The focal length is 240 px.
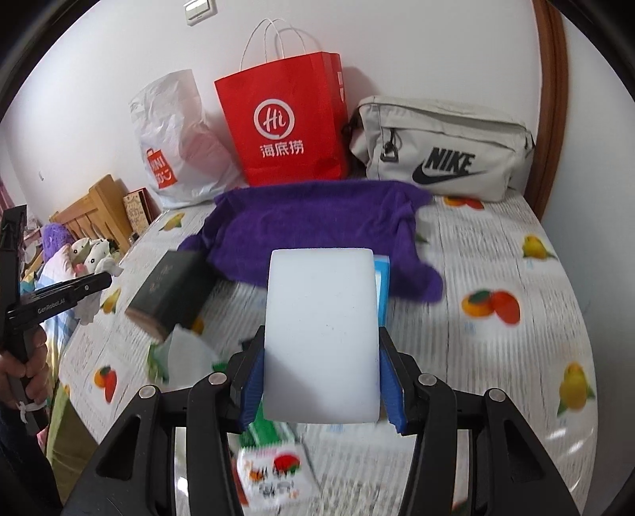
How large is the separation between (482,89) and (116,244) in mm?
1470

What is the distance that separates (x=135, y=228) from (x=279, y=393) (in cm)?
108.1

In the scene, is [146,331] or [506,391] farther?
[146,331]

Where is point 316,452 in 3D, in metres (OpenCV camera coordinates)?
(-0.006, 0.162, 0.173)

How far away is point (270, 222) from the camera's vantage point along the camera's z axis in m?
0.411

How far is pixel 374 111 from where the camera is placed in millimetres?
362

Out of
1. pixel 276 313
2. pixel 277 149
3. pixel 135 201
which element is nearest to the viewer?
pixel 276 313

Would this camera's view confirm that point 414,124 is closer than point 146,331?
No

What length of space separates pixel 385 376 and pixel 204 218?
1.643ft

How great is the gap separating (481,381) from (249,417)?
0.746ft

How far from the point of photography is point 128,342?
277mm

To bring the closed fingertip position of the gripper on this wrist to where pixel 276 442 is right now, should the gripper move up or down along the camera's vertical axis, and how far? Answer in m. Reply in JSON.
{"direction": "down", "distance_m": 0.114}

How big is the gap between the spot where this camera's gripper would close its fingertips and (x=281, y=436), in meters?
0.126

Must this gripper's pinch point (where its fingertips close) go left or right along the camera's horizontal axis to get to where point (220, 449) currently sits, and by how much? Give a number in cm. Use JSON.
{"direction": "left", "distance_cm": 2.7}

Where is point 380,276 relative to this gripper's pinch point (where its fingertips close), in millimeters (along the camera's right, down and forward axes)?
(53, -31, 99)

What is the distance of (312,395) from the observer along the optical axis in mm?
98

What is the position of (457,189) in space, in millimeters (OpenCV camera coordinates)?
(247, -147, 382)

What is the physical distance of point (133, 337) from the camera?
0.283m

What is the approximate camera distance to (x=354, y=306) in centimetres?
11.2

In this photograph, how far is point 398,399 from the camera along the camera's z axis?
7.1 centimetres

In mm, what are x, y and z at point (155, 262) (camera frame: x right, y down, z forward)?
(-333, -15, 405)

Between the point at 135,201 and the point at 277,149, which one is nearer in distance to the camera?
the point at 277,149

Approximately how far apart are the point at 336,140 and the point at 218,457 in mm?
466

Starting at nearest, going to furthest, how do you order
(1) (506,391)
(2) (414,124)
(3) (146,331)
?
1. (1) (506,391)
2. (3) (146,331)
3. (2) (414,124)

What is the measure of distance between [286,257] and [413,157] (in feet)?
1.175

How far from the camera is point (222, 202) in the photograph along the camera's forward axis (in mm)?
438

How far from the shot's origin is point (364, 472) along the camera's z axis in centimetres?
15.5
